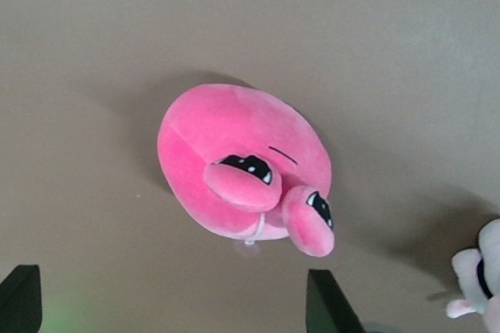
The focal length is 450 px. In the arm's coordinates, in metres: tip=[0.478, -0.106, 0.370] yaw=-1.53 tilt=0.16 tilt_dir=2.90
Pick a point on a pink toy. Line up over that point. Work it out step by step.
Pink toy: at (247, 167)
Spot straight below the gripper: (204, 121)
Error right in the picture ≈ 0.038 m
Error up in the picture ≈ -0.023 m
Picture right, in the arm's axes = (cos(yaw), sin(yaw)) = (cos(-1.53), sin(-1.53)) = (0.041, -0.999)
Picture up, in the arm's axes = (-sin(yaw), cos(yaw)) = (0.999, 0.041)
Move = error right × picture right + error up × picture up = 0.038 × (0.041, -0.999) + (-0.023) × (0.999, 0.041) = (-0.021, -0.039) m
Goal = tip + move = (0.478, -0.106) + (-0.021, -0.039) = (0.457, -0.145) m
Distance to move = √((-0.021)² + (-0.039)²) = 0.044 m
Lined up before moving (within 0.02 m)? 0.044 ≥ 0.02, so no
